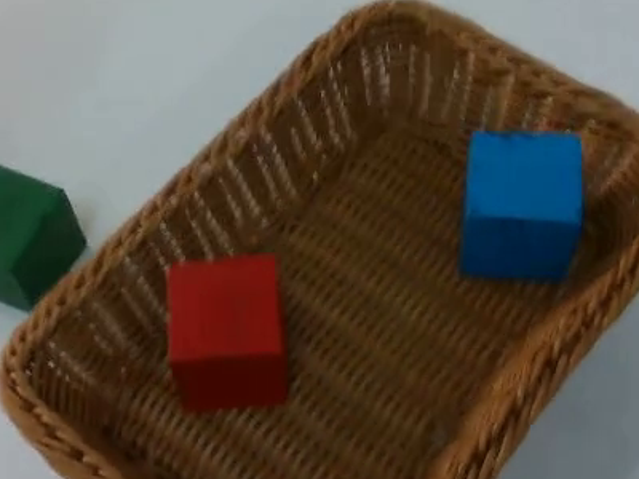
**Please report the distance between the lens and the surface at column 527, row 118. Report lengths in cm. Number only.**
49.7

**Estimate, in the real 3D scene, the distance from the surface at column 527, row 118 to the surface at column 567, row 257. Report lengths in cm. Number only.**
7.8

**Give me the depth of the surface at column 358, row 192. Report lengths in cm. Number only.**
51.7

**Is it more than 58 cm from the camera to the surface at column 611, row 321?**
No

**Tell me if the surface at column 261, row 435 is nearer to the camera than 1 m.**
Yes

